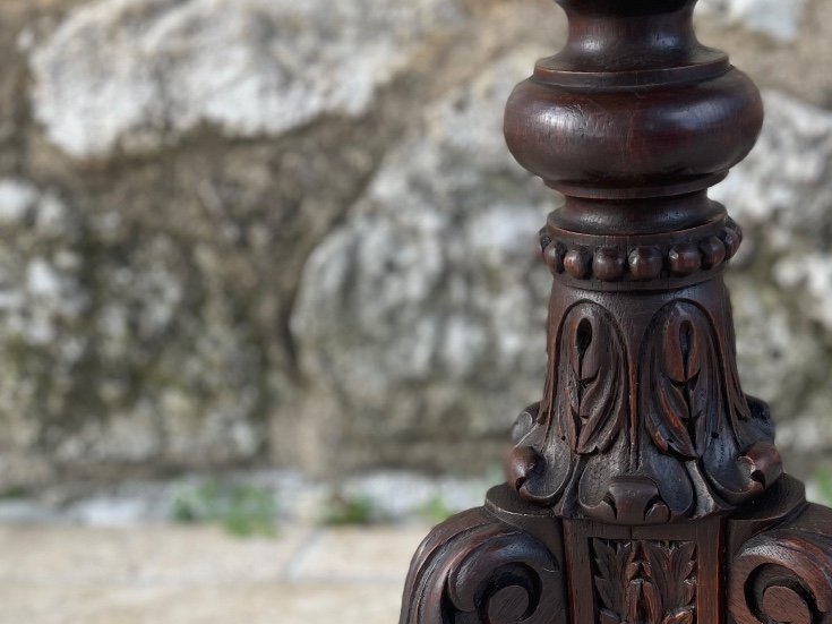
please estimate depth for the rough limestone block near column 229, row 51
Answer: 5.3 feet.
